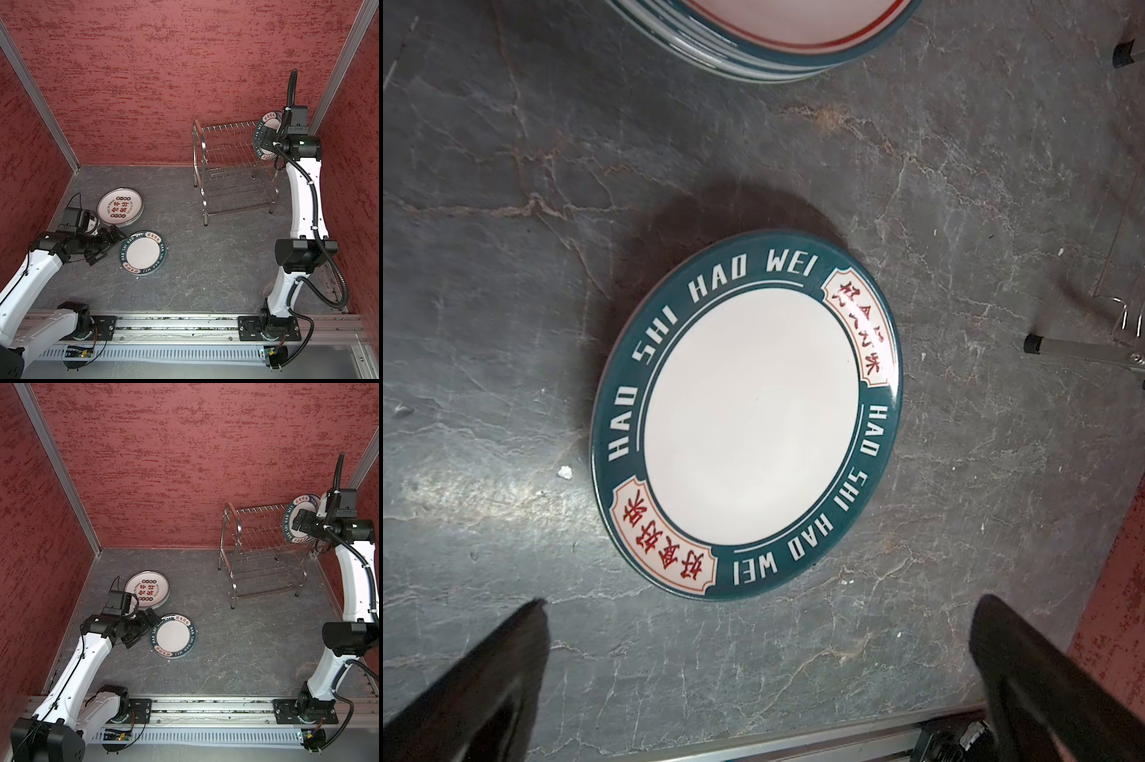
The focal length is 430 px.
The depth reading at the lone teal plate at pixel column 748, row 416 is 9 inches.
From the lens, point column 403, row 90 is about 6 inches away.
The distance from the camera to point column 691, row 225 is 8 inches.
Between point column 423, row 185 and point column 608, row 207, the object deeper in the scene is point column 608, row 207.
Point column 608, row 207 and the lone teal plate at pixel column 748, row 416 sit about 5 inches from each other.
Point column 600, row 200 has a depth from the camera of 7 inches.
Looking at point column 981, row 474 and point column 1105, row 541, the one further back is point column 1105, row 541.
